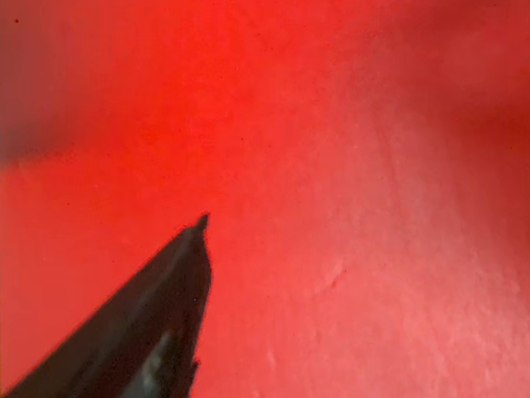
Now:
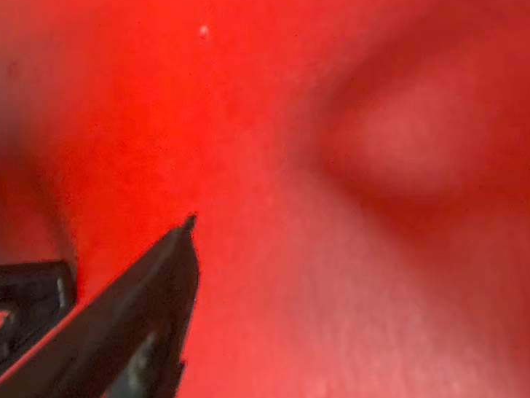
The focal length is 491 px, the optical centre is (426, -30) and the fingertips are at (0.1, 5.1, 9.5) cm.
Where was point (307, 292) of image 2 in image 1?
[326, 189]
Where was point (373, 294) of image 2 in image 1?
[381, 188]
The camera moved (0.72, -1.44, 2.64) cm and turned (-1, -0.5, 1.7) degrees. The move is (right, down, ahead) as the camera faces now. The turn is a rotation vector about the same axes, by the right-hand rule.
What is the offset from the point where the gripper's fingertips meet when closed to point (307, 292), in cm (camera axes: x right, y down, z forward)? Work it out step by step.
Same point in image 1: (326, 189)
Lens distortion: small
Corrected for the turn = (326, 189) rotated by (1, 0.5, -1.7) degrees = (338, 181)
Shift in y = 181 − 292 = -111 px
Pixels from centre = 181 − (-30) = 211 px
Depth = (focal length × move down − pixels from centre × move ahead) ÷ shift = (491 × (-1.44) − 211 × 2.64) ÷ (-111) = (-707.04 − 557.04) ÷ (-111) = -1264.08 ÷ (-111) = 11.4 cm
Right of the camera ≈ -2.8 cm
Down from the camera ≈ 7.0 cm
Offset = (right, down, depth) − fingertips = (-2.8, 7.0, 11.4) − (0.1, 5.1, 9.5) = (-2.9, 1.9, 1.9) cm
Is that point where the fingertips would close? no
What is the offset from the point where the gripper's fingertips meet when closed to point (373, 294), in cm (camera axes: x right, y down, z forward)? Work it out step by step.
Same point in image 1: (381, 188)
Lens distortion: small
Corrected for the turn = (381, 188) rotated by (1, 0.5, -1.7) degrees = (392, 179)
Shift in y = 179 − 294 = -115 px
Pixels from centre = 179 − (-30) = 209 px
Depth = (focal length × move down − pixels from centre × move ahead) ÷ shift = (491 × (-1.44) − 209 × 2.64) ÷ (-115) = (-707.04 − 551.76) ÷ (-115) = -1258.8 ÷ (-115) = 10.9 cm
Right of the camera ≈ -1.2 cm
Down from the camera ≈ 6.7 cm
Offset = (right, down, depth) − fingertips = (-1.2, 6.7, 10.9) − (0.1, 5.1, 9.5) = (-1.3, 1.6, 1.4) cm
Is that point where the fingertips would close? no
